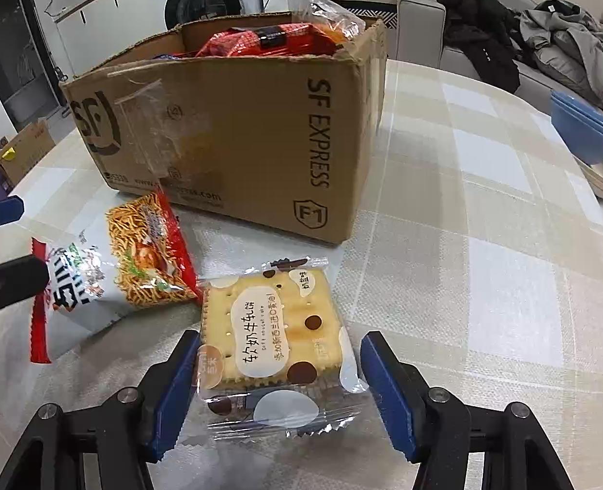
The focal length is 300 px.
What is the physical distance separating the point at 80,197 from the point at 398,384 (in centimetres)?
30.6

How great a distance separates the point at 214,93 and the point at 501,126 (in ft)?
1.159

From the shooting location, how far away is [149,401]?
0.068 meters

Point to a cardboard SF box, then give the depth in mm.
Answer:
(240, 141), 134 mm

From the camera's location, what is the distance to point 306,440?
0.116 m

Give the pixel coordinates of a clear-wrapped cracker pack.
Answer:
(274,340)

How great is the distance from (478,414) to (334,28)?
18.5cm

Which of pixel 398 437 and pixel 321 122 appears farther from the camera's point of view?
pixel 321 122

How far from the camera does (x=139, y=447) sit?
0.053 meters

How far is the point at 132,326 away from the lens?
0.499 ft

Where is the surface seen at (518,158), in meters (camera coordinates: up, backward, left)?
(0.097, -0.250, -0.236)

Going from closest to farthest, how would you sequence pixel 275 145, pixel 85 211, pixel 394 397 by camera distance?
pixel 394 397
pixel 275 145
pixel 85 211

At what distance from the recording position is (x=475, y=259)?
0.174 meters

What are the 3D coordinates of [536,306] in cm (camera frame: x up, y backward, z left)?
(-3.7, -15.0, -15.8)

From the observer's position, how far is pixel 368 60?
4.33 inches

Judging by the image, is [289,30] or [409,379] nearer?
[409,379]

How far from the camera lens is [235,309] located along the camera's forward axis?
12.6 centimetres

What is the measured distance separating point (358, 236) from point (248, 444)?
0.137 m

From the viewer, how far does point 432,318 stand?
151mm
